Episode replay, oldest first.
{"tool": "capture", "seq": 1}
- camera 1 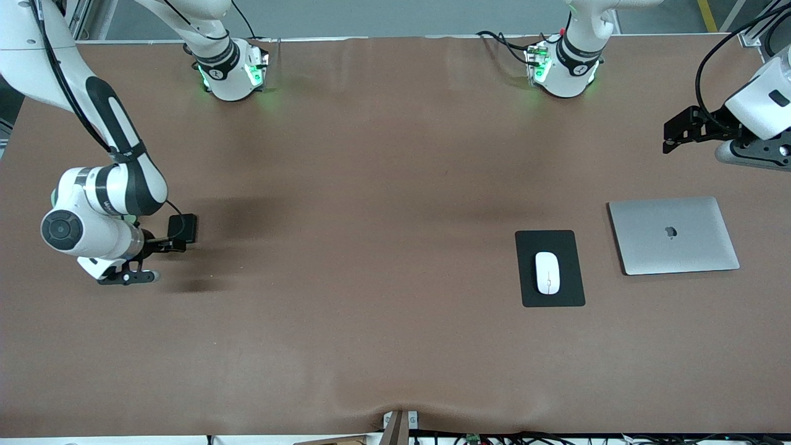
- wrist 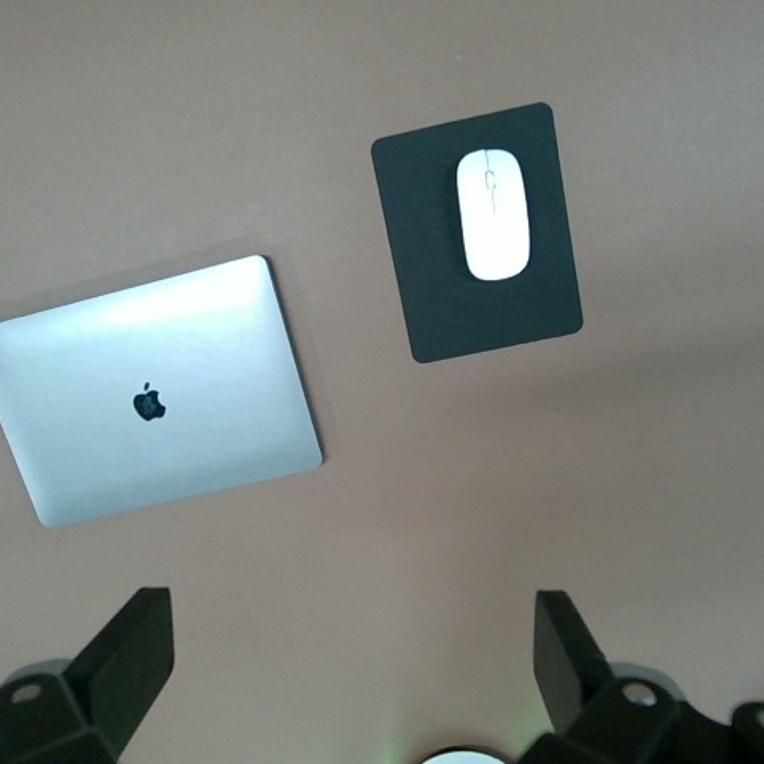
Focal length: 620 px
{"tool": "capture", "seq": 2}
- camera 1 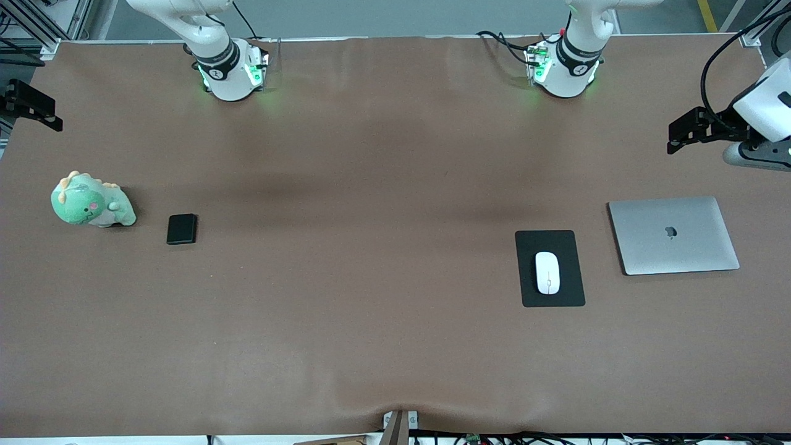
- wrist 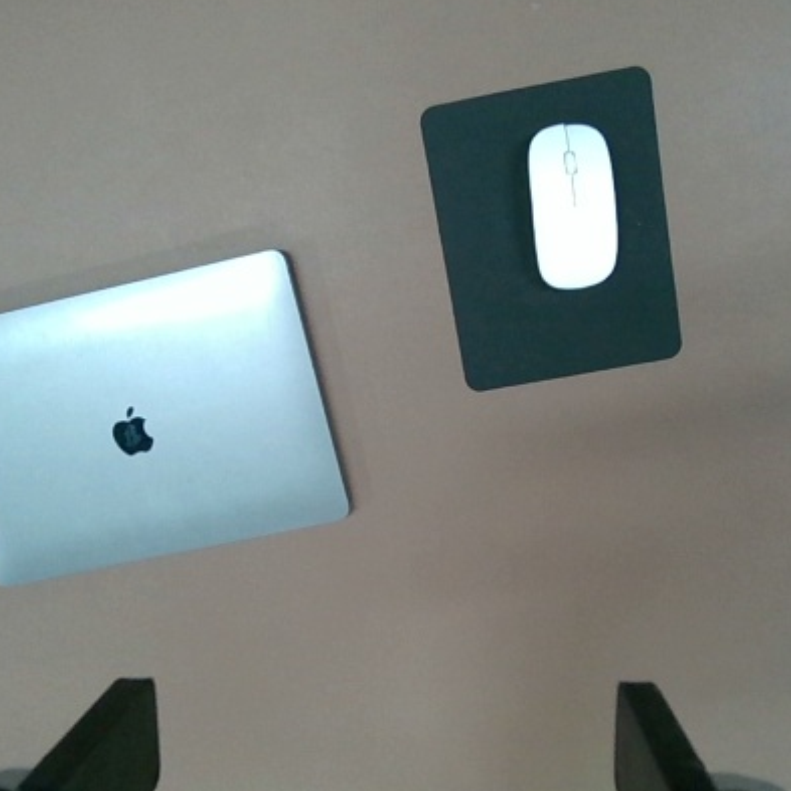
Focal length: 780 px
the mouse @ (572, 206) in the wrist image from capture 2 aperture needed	0.058 m
